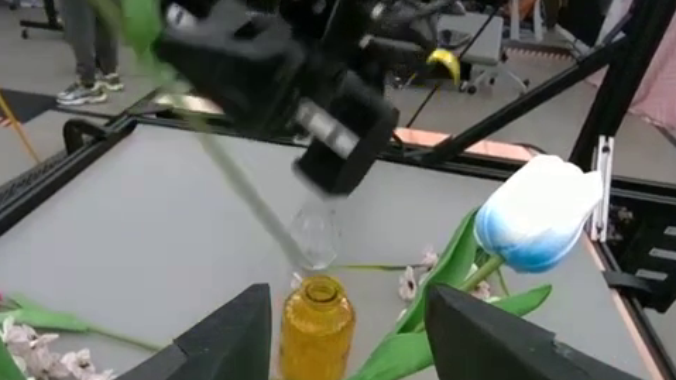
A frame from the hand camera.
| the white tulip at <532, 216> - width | 0.032 meters |
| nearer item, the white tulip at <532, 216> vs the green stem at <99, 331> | The white tulip |
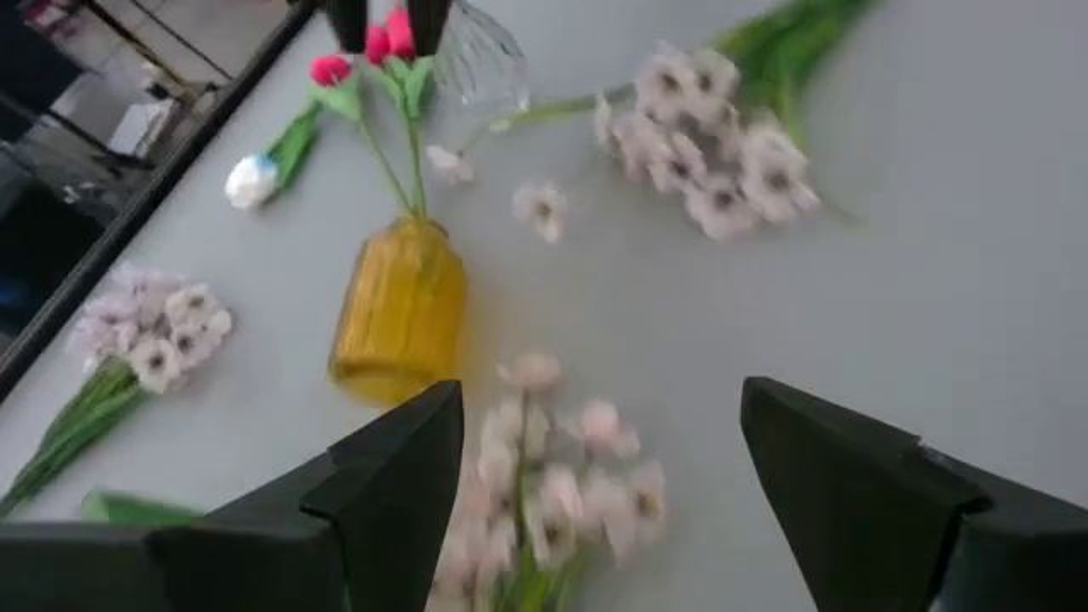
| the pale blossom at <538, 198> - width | 0.026 meters |
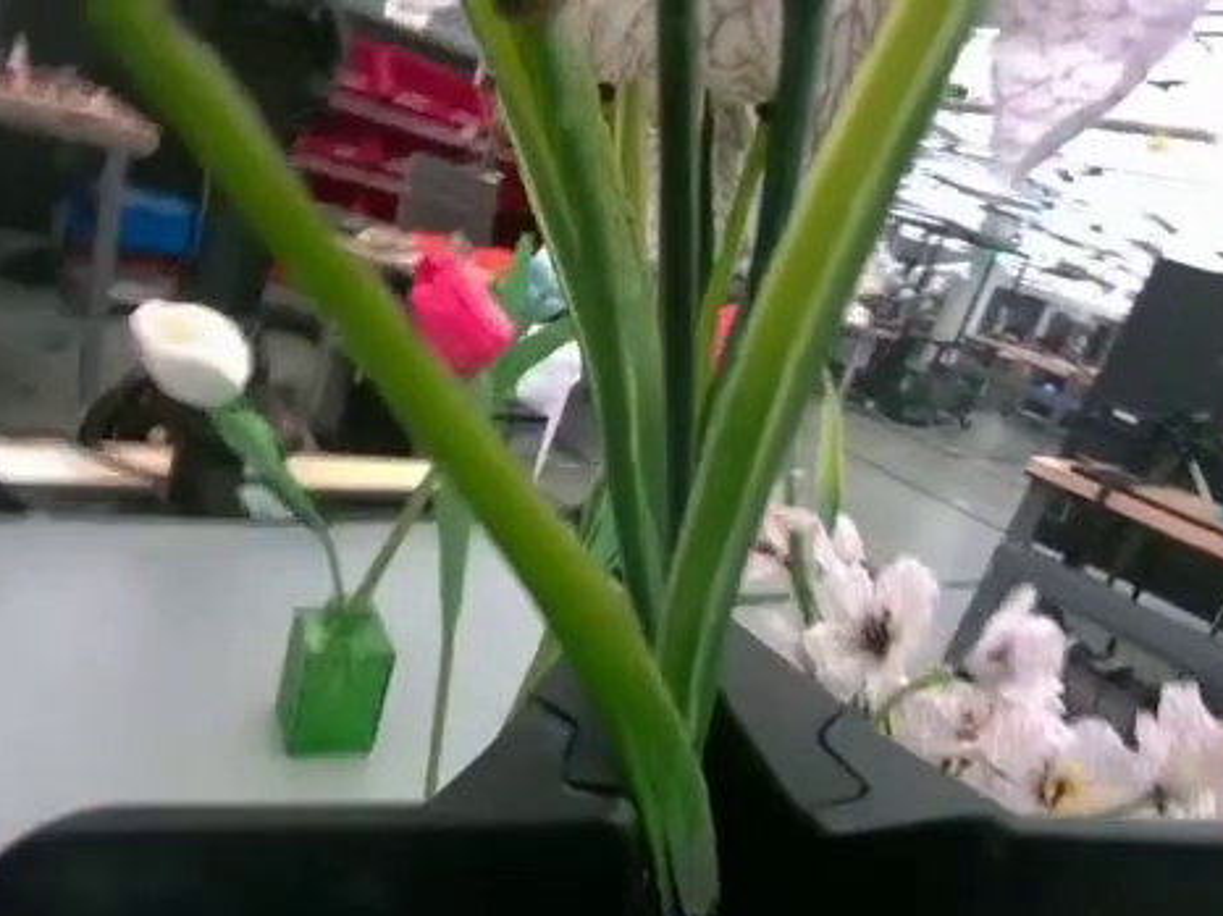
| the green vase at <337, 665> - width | 0.064 meters |
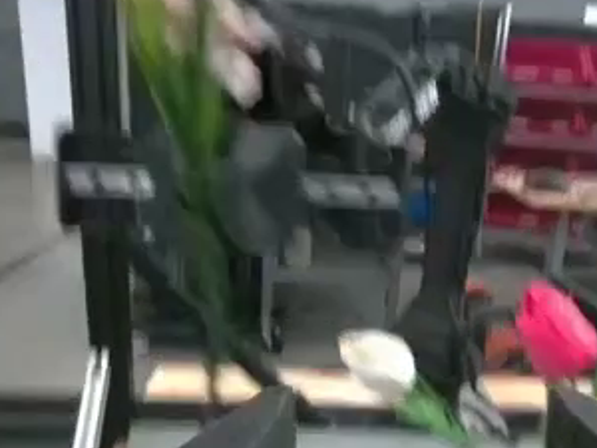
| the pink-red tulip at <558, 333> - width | 0.029 meters |
